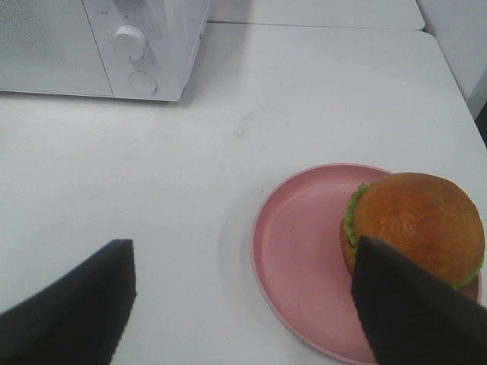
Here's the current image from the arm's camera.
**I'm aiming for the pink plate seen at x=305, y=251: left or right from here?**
Relative to the gripper, the pink plate seen at x=305, y=251 is on the right.

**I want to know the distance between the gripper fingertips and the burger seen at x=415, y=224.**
The Euclidean distance from the gripper fingertips to the burger seen at x=415, y=224 is 21.3 cm.

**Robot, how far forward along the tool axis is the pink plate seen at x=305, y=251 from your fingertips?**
The along-axis distance from the fingertips to the pink plate seen at x=305, y=251 works out to 22.6 cm.

